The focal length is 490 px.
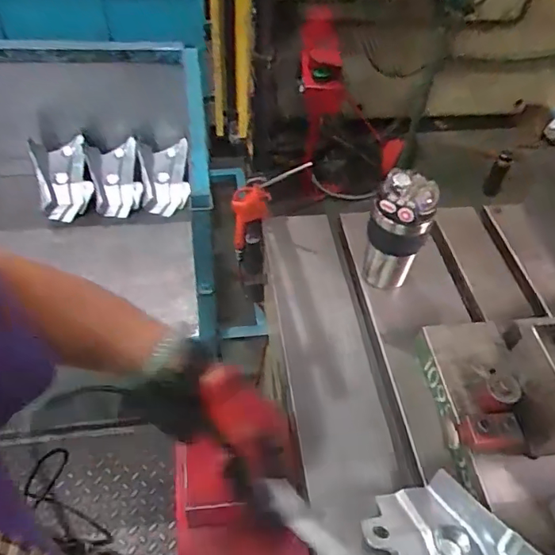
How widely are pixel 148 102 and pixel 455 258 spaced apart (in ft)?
3.074

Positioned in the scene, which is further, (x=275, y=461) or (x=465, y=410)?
(x=465, y=410)

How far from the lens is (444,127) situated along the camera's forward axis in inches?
92.36

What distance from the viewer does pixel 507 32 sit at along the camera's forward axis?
6.390 ft

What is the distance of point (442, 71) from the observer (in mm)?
2184

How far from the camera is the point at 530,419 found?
1.846 ft

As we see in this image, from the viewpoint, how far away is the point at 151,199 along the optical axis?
4.123ft

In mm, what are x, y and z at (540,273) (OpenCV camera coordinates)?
(437, -6, 819)

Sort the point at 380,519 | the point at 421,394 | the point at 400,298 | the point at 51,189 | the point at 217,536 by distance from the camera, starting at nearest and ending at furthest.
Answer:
the point at 380,519 < the point at 217,536 < the point at 421,394 < the point at 400,298 < the point at 51,189

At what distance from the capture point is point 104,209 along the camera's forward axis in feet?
4.132

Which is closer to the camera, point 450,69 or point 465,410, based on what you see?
point 465,410

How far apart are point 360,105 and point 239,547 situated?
189.6 cm

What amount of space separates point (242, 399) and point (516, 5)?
1.946 meters

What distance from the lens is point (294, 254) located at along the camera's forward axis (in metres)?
0.814

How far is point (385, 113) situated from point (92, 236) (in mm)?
1408

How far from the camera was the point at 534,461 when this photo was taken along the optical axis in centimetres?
56.5

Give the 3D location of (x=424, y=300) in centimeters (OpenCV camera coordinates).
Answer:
(24.5, 3.9, 82.2)

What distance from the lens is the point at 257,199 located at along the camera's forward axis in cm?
81.6

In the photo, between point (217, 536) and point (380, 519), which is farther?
point (217, 536)

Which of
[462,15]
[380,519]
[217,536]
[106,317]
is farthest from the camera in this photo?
[462,15]

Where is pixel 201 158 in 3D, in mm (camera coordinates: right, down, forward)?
(-142, -222, 920)

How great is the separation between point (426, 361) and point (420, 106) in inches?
69.16

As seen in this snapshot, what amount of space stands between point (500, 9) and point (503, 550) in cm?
187.9
